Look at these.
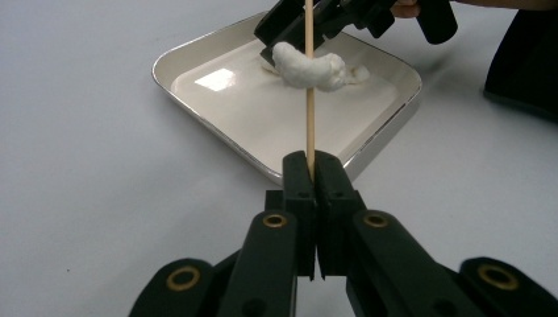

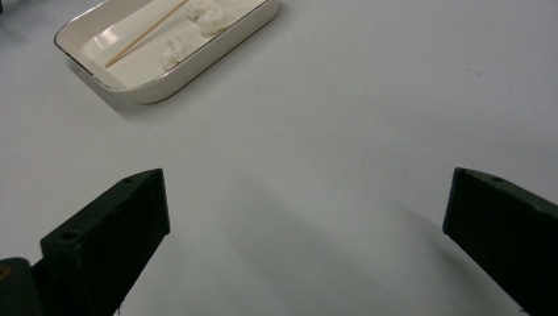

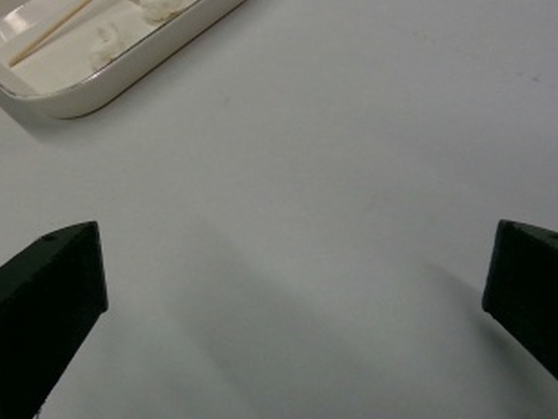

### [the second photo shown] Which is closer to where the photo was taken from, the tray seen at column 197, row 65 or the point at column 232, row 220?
The point at column 232, row 220

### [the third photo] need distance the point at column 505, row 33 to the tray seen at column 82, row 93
7.0 inches

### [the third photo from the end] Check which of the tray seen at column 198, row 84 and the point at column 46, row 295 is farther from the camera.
The tray seen at column 198, row 84

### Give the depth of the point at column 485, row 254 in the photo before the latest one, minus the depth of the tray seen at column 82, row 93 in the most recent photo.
-3.4 inches

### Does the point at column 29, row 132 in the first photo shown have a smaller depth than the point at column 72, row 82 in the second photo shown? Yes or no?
Yes

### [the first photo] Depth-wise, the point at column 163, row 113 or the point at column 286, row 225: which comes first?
The point at column 286, row 225

